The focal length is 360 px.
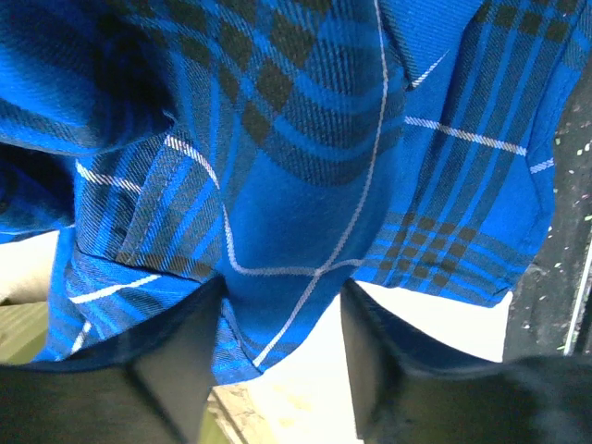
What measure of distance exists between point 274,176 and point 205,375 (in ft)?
0.24

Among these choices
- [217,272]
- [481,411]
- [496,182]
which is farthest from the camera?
[496,182]

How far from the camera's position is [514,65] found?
5.51 inches

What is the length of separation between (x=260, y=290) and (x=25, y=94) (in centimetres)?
8.1

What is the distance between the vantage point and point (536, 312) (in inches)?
8.00

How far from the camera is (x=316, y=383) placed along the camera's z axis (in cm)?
28.0

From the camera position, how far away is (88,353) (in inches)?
2.93

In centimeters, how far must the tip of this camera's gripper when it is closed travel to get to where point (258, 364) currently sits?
3.5

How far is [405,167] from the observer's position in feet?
0.55

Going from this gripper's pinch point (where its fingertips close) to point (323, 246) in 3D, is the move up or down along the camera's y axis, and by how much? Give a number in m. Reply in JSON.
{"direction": "up", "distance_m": 0.018}

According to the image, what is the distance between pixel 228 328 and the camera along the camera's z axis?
0.474 ft

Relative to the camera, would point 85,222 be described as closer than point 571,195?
Yes

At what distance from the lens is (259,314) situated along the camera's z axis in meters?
0.13

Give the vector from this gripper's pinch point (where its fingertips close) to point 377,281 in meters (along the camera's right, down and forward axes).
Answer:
(0.051, 0.007, 0.052)

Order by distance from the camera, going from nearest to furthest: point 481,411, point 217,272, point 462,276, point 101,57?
point 481,411, point 101,57, point 217,272, point 462,276

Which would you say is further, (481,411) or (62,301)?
(62,301)

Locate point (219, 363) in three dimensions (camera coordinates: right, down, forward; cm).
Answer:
(-3.5, 6.0, 15.6)

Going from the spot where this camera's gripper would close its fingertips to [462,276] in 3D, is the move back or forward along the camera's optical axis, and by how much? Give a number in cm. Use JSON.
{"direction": "forward", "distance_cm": 3.6}

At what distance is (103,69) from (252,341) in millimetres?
102

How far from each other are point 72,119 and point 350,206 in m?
0.07

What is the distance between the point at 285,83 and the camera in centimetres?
8.1

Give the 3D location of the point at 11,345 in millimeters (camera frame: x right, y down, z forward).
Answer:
(-185, 77, 228)

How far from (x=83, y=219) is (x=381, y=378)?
0.343 feet

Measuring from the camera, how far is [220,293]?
140mm

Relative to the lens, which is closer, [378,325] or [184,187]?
[378,325]

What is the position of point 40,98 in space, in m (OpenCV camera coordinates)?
(-0.058, -0.028, 0.080)

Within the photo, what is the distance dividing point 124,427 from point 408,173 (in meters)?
0.14
